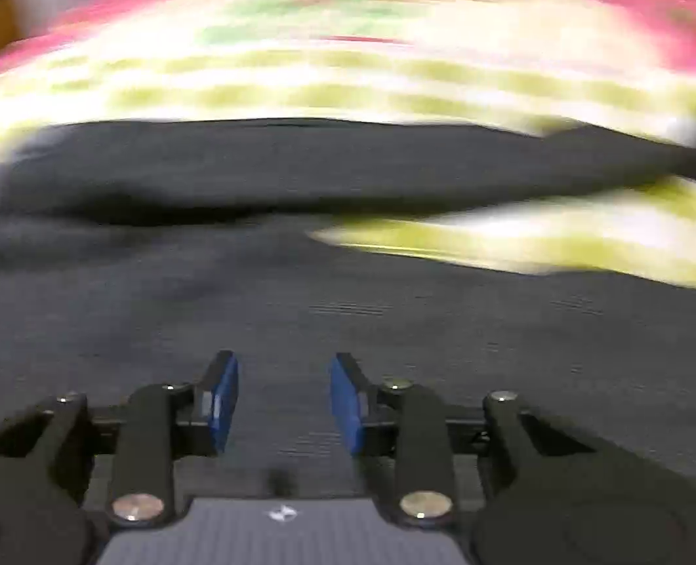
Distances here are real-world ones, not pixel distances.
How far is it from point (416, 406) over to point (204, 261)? roughly 9 inches
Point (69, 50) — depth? roughly 29 inches
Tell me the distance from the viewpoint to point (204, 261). roughly 11 inches
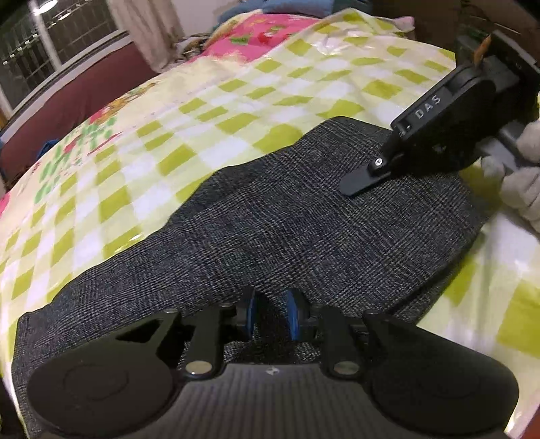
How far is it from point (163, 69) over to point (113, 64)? roughly 17 inches
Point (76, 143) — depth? roughly 25 inches
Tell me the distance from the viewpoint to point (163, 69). roughly 60 inches
